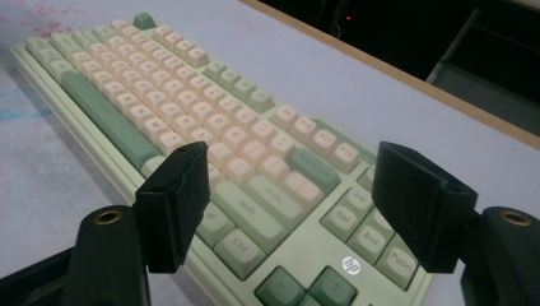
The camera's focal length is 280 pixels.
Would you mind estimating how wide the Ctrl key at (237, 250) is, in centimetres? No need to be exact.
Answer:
2 centimetres.
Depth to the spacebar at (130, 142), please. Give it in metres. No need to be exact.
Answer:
0.18 metres.
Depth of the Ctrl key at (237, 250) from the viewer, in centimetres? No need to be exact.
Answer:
14 centimetres.
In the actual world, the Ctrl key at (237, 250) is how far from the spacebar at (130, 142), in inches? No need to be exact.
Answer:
4 inches.
